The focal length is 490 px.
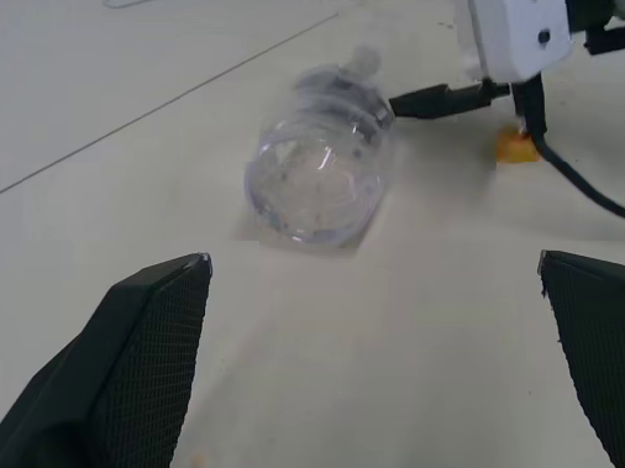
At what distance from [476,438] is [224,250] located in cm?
12.9

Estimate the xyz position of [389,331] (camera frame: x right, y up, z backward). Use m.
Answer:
(0.030, -0.038, -0.190)

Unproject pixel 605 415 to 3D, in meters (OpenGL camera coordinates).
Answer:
(0.049, -0.031, -0.079)

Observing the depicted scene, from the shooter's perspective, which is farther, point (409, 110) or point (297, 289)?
point (409, 110)

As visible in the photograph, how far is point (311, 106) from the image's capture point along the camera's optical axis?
0.25 m

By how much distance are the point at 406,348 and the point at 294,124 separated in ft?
0.40

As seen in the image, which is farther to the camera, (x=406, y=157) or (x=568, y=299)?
(x=406, y=157)

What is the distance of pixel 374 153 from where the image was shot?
0.816 feet

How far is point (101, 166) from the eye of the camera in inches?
10.73

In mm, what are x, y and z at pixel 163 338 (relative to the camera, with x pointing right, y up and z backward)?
(-24, -17, -79)

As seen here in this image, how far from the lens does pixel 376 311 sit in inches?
7.77

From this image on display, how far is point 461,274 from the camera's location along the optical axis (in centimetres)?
21.3

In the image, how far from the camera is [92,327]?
7.0 centimetres

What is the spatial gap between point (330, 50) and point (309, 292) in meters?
0.28

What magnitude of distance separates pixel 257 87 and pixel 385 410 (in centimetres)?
25.9

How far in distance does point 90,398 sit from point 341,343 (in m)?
0.13

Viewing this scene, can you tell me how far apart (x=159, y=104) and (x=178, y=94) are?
1.7cm

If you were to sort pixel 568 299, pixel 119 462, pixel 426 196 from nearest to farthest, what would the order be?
pixel 119 462
pixel 568 299
pixel 426 196

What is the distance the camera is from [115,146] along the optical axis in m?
0.29

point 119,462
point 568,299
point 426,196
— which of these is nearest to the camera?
point 119,462

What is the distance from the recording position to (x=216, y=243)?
22.6cm

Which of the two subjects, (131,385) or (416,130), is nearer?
(131,385)

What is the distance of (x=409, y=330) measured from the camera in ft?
0.62
